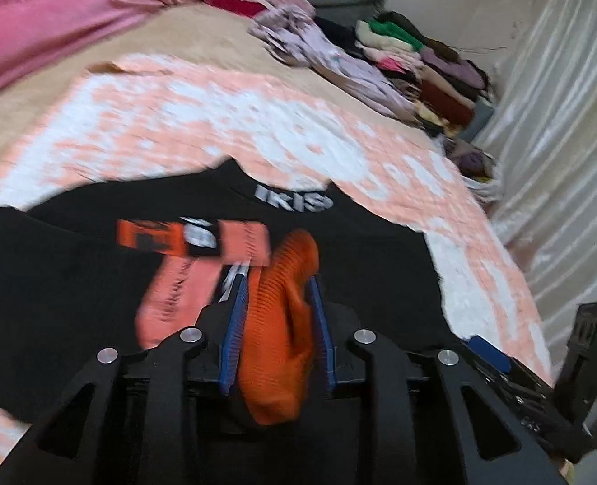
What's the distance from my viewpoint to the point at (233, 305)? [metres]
The z-distance from the camera to the point at (233, 305) is 0.095 m.
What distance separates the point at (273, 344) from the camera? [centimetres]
Looking through the camera, the point at (273, 344) is about 10.3 cm away.
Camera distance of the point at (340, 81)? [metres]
The point at (340, 81) has a depth from the camera of 0.764 m.
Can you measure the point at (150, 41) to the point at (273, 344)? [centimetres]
The 3D distance between the point at (150, 41) and the point at (273, 344) comes to 73.7 cm.
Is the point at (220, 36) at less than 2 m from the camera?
yes
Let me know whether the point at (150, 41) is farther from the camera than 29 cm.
yes
